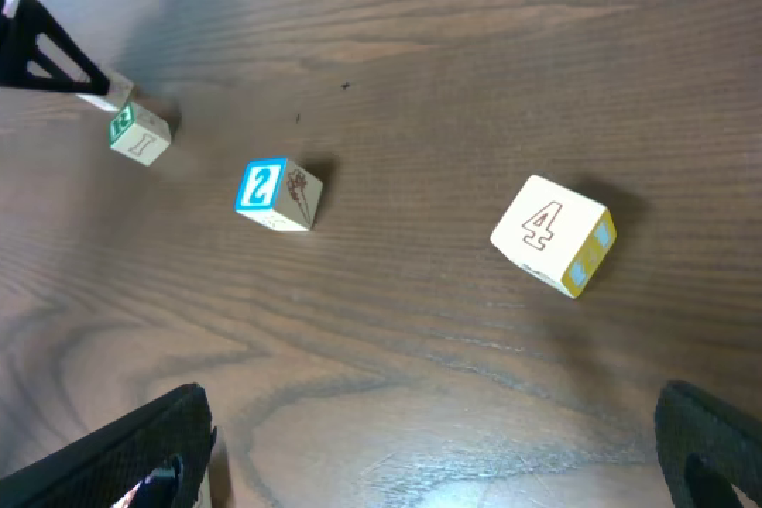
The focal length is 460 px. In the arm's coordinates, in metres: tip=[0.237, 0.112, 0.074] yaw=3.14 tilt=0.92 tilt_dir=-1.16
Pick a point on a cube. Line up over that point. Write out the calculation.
Cube: at (553, 233)
Going straight down, the gripper lands at: (538, 428)
Offset right in the image ≈ 0.019 m
Offset up in the image ≈ 0.062 m
Image right, in the arm's axes = (cos(yaw), sin(yaw)) = (cos(3.14), sin(3.14)) = (-1.000, 0.002)
Image up, in the arm's axes = (-sin(yaw), cos(yaw)) = (-0.002, -1.000)
Move = offset right × image right + offset up × image up = 0.019 × (-1.000, 0.002) + 0.062 × (-0.002, -1.000) = (-0.019, -0.062) m
Goal = tip + move = (0.237, 0.112) + (-0.019, -0.062) = (0.218, 0.050) m
Distance to move = √((-0.019)² + (-0.062)²) = 0.065 m
Lined up before moving (within 0.02 m)? 0.065 ≥ 0.02, so no
